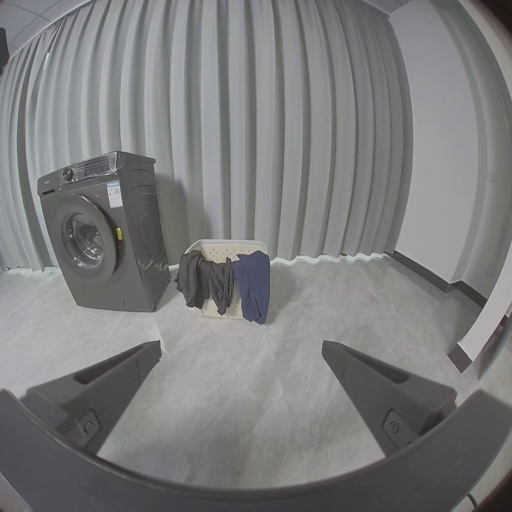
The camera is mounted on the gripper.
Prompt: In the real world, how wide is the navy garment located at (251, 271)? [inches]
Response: 5.0 inches

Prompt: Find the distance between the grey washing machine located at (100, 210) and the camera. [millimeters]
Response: 611 millimeters

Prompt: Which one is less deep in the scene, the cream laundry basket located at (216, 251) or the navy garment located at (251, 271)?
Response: the navy garment

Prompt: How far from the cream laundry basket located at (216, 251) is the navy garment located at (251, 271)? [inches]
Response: 14.1 inches

